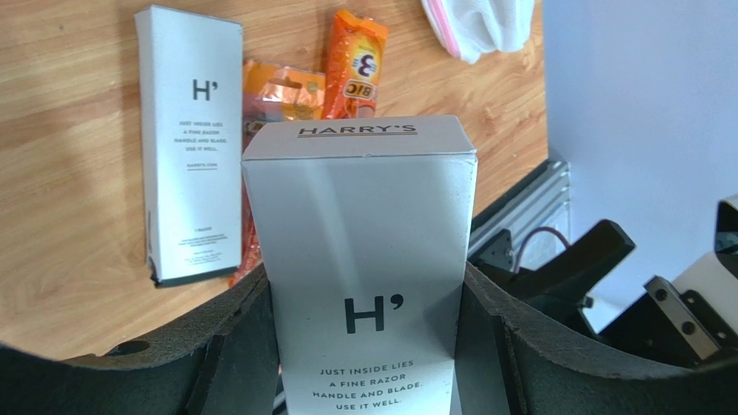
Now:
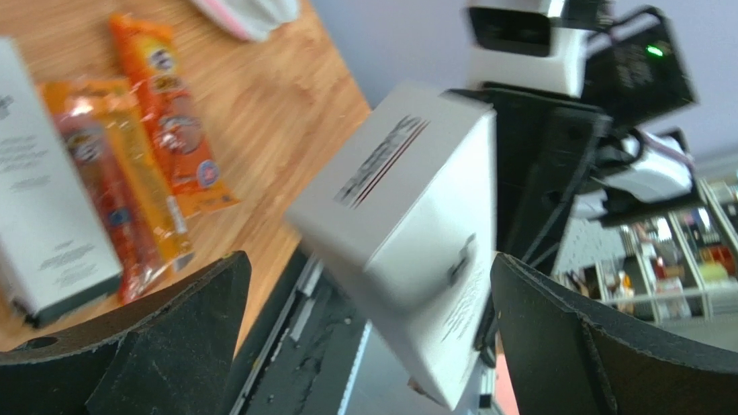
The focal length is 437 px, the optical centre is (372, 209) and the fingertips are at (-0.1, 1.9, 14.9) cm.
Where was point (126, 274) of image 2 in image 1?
[243, 264]
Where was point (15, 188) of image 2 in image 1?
[187, 169]
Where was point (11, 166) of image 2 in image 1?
[192, 147]
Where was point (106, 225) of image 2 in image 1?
[244, 215]
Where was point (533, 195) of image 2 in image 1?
out of view
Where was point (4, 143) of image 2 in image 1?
[195, 125]
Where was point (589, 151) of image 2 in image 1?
out of view
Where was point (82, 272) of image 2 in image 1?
[208, 257]
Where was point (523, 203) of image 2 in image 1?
out of view
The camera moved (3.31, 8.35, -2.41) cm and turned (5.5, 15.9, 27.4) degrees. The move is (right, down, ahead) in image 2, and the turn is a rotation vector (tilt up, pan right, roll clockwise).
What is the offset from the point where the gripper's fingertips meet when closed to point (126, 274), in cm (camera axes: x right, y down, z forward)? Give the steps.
Same point in image 1: (243, 264)
Lens distortion: small
With the camera's turn undone = (243, 264) rotated by (-5.5, -15.9, -27.4) degrees = (154, 408)
Shift in y = 408 − 274 = 134 px
Pixels from centre = 408 − 209 = 199 px
Depth = (focal length × move down − pixels from centre × move ahead) / shift = (437 × 8.35 − 199 × (-2.41)) / 134 = (3648.95 − (-479.59)) / 134 = 4128.54 / 134 = 30.8 cm
Right of the camera ≈ -17.5 cm
Down from the camera ≈ 4.6 cm
From the fingertips = (right, down, depth) − fingertips = (-17.5, 4.6, 30.8) − (-0.1, 1.9, 14.9) = (-17.4, 2.7, 15.9) cm
Between the fingers? no
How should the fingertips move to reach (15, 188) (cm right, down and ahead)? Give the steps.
Same point in image 1: (187, 169)
Lens distortion: small
With the camera's turn undone = (187, 169) rotated by (-5.5, -15.9, -27.4) degrees = (37, 345)
Shift in y = 345 − 188 = 157 px
Pixels from centre = 345 − 209 = 136 px
Depth = (focal length × move down − pixels from centre × move ahead) / shift = (437 × 8.35 − 136 × (-2.41)) / 157 = (3648.95 − (-327.76)) / 157 = 3976.71 / 157 = 25.3 cm
Right of the camera ≈ -20.9 cm
Down from the camera ≈ -1.2 cm
From the fingertips = (right, down, depth) − fingertips = (-20.9, -1.2, 25.3) − (-0.1, 1.9, 14.9) = (-20.8, -3.1, 10.4) cm
Between the fingers? no
